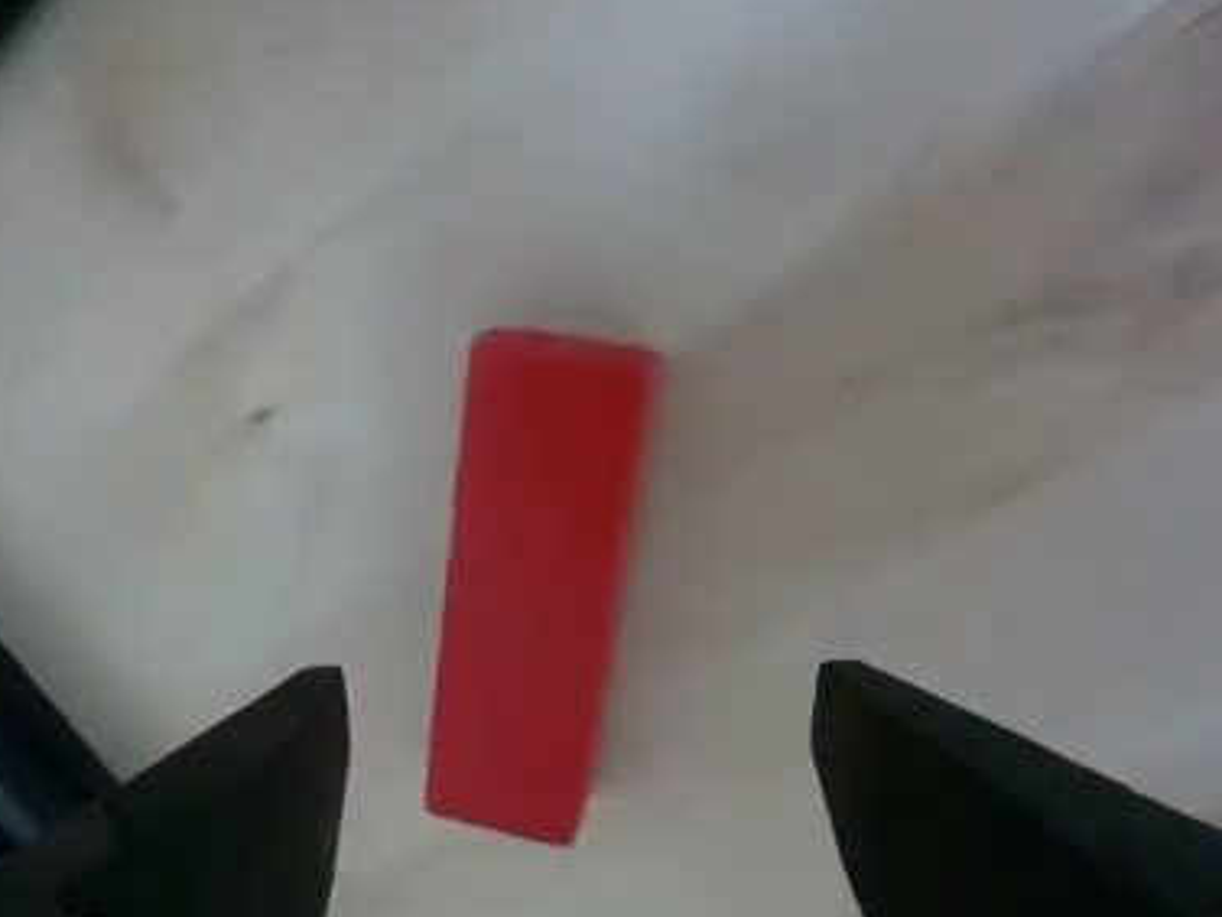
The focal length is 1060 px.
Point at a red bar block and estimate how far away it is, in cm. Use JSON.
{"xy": [541, 616], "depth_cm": 15.2}
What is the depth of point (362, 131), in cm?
15.1
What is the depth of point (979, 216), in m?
0.135
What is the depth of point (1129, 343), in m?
0.135
